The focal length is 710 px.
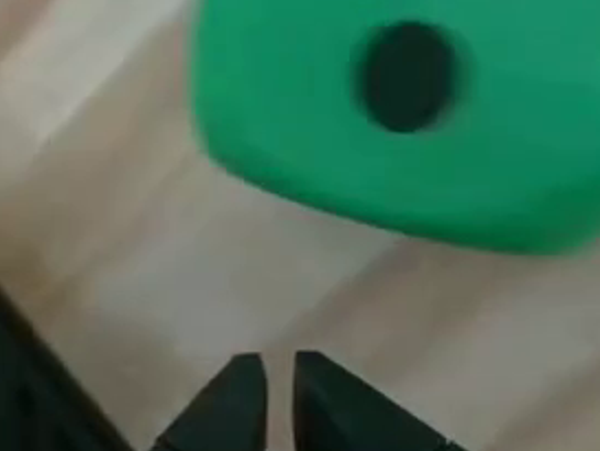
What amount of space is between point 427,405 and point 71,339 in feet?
0.38

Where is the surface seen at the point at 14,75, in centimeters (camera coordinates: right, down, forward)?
(-8.8, -4.6, 21.1)

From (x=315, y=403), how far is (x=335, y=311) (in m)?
0.12

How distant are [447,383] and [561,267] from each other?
0.147 ft

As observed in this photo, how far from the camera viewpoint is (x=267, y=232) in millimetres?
208

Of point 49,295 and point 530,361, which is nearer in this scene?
point 530,361

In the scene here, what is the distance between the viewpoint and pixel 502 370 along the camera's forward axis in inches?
8.03

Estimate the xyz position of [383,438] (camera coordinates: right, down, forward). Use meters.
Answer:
(0.009, 0.023, 0.076)

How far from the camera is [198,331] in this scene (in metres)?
0.22

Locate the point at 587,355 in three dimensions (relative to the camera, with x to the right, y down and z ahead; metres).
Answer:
(0.076, 0.035, 0.199)

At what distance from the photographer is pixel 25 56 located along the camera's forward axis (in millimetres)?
209

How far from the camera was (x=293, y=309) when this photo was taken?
0.21 metres

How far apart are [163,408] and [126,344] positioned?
0.02 m

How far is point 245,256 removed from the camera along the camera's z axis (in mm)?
211

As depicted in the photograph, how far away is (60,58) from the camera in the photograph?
8.17 inches

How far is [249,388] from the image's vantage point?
89 millimetres

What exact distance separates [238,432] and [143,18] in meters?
0.15

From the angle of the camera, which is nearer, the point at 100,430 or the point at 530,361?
the point at 530,361

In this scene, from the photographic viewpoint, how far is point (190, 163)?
207 mm

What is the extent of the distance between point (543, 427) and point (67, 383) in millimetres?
147
